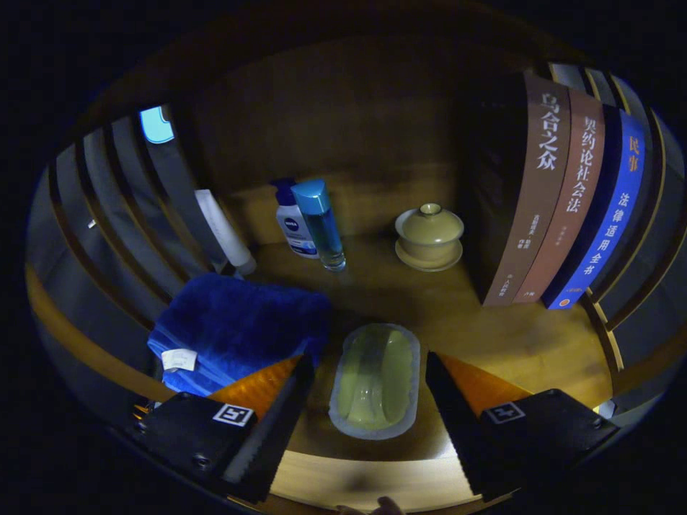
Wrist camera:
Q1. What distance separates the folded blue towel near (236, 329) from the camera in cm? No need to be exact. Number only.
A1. 20

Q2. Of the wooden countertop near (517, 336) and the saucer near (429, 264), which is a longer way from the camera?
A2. saucer

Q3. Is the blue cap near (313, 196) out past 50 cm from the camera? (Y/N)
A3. N.

